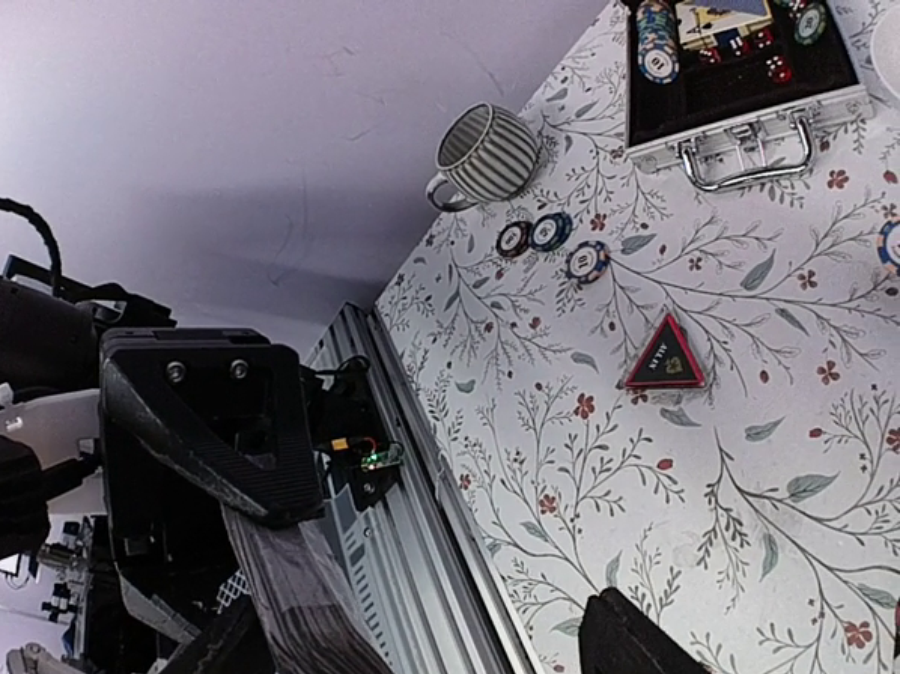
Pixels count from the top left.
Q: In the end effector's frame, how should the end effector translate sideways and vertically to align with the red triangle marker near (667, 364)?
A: right: 16.4 cm / down: 5.1 cm
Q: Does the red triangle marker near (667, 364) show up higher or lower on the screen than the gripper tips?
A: higher
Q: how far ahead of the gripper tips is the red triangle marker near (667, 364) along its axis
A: 22.1 cm
